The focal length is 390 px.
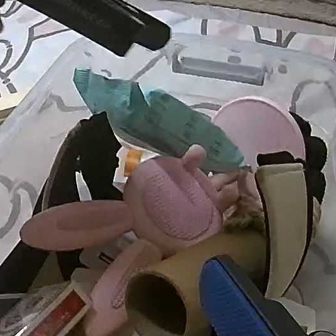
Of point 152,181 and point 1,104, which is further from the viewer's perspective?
point 1,104

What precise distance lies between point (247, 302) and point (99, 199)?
17.3 centimetres

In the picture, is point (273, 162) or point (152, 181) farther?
point (152, 181)

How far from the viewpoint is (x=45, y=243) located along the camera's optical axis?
0.21 metres

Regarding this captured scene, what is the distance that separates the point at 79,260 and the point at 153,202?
6.6 centimetres

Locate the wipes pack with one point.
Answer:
(160, 122)

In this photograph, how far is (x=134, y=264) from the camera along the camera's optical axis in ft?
0.75

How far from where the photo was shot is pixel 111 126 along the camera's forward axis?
25.5 centimetres

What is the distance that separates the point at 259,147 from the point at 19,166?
1.057 feet

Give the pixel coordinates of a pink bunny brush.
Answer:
(166, 204)

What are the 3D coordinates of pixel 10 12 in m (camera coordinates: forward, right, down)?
(0.791, -0.343, -0.360)

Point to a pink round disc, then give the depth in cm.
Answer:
(261, 122), 33.2 cm

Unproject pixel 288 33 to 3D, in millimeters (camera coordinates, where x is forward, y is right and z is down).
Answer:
(714, 252, -250)

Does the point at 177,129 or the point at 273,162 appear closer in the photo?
the point at 273,162

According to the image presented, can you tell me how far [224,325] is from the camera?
0.343 feet

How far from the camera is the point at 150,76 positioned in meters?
0.63

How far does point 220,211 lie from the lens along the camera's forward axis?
0.855 ft

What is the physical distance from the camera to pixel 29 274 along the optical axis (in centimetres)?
25.9

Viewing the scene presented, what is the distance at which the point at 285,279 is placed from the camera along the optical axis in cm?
20.8

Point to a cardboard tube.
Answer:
(166, 299)
